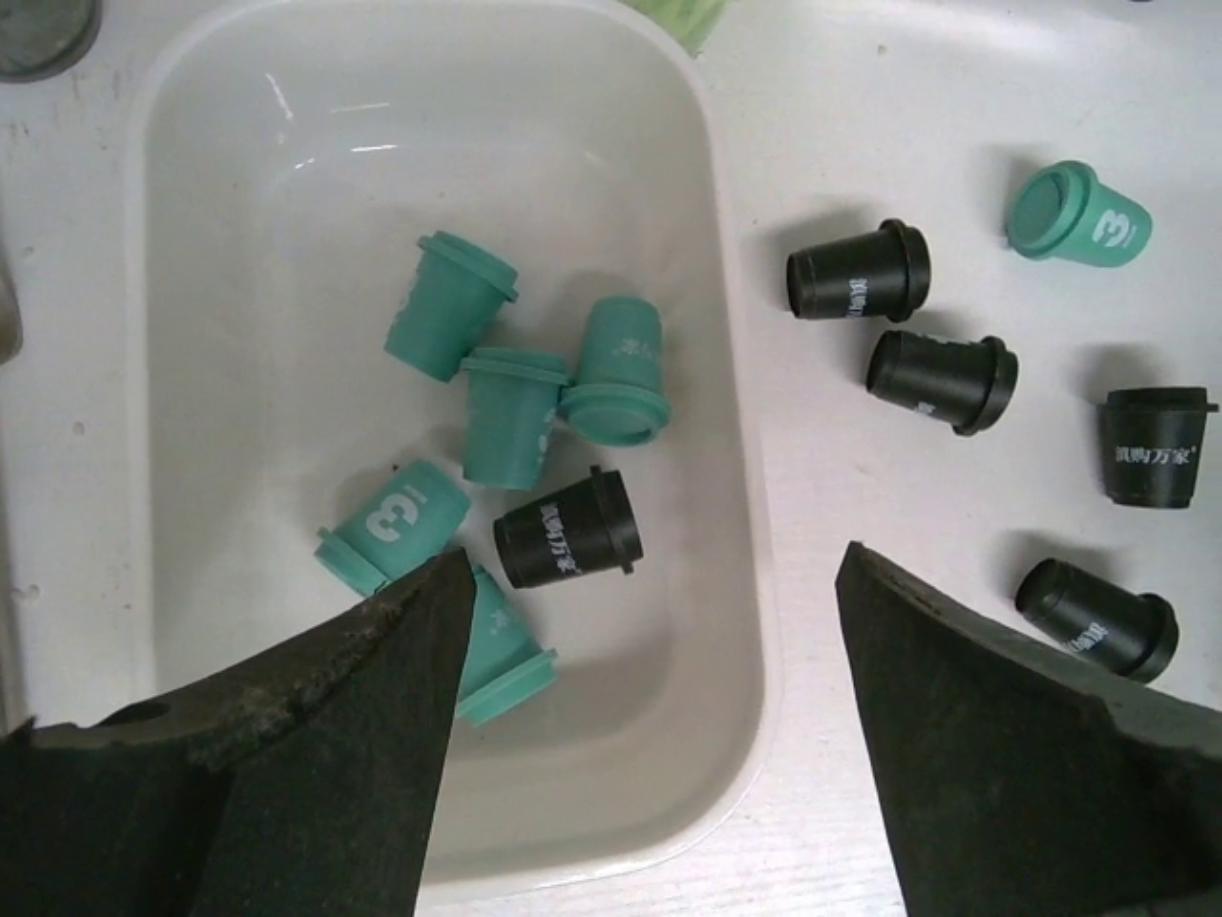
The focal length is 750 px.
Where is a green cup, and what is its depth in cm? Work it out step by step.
Position in the image: (1066, 214)
Opposite edges: (1075, 259), (1086, 164)
Apparent size = √((1086 − 1075)² + (259 − 164)²) = 96 px
Physical size ≈ 3.3 cm
Distance from the camera = focal length × physical size / apparent size = 750 × 3.3 / 96 = 25.8 cm
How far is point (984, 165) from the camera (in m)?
0.295
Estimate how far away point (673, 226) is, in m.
0.252
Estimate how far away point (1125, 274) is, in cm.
29.8
